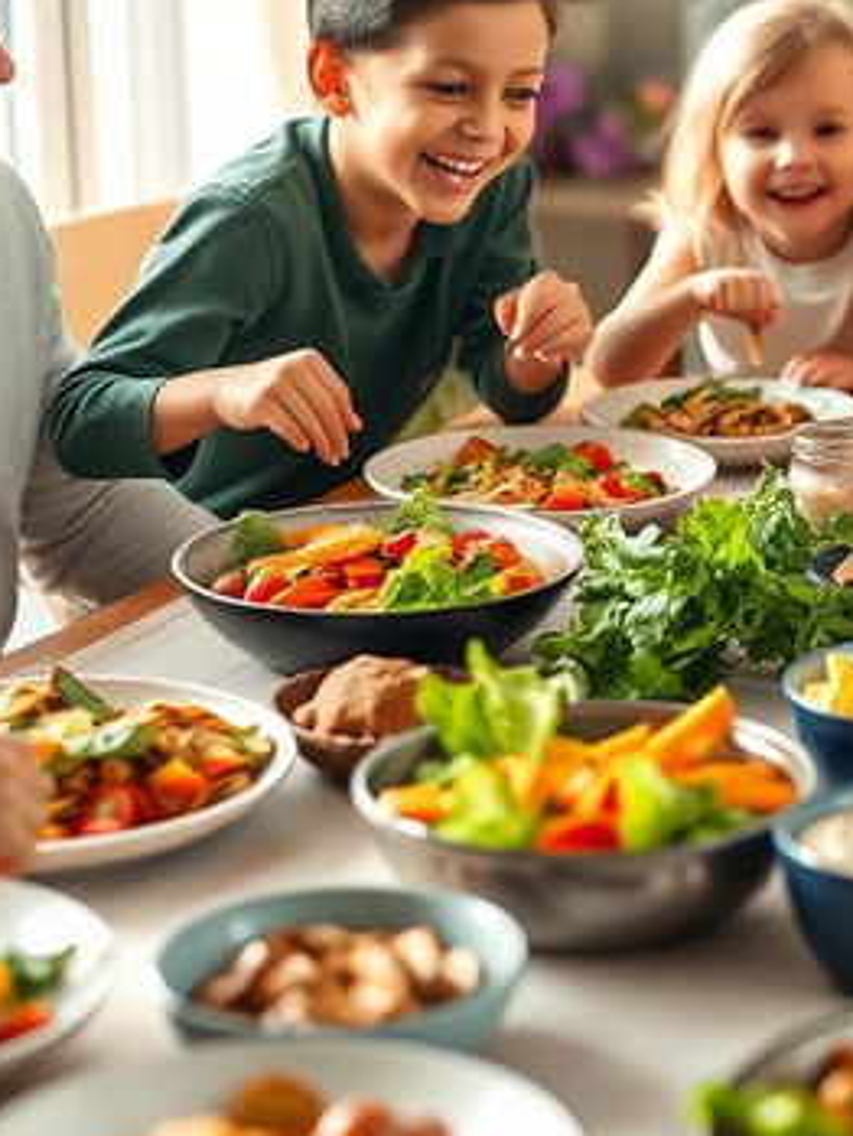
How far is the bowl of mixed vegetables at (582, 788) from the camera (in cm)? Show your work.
Opposite edges: (350, 782), (772, 843)
True size ≈ 23.3 cm
Size in pixels = √((772 − 350)² + (843 − 782)²) = 426 px
Focal length ≈ 2520 px
Distance from the camera = focal length × true size ÷ size in pixels = 2520 × 23.3 ÷ 426 = 137.8 cm
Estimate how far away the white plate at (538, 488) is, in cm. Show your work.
Opposite edges: (381, 452), (708, 492)
True size ≈ 31.4 cm
Size in pixels = √((708 − 381)² + (492 − 452)²) = 329 px
Distance from the camera = focal length × true size ÷ size in pixels = 2520 × 31.4 ÷ 329 = 240.5 cm
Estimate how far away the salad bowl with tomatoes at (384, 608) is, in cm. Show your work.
Opposite edges: (181, 590), (579, 561)
True size ≈ 29.4 cm
Size in pixels = √((579 − 181)² + (590 − 561)²) = 399 px
Distance from the camera = focal length × true size ÷ size in pixels = 2520 × 29.4 ÷ 399 = 185.7 cm
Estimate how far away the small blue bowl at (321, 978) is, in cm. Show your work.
Opposite edges: (157, 959), (523, 970)
True size ≈ 18.7 cm
Size in pixels = √((523 − 157)² + (970 − 959)²) = 366 px
Distance from the camera = focal length × true size ÷ size in pixels = 2520 × 18.7 ÷ 366 = 128.8 cm
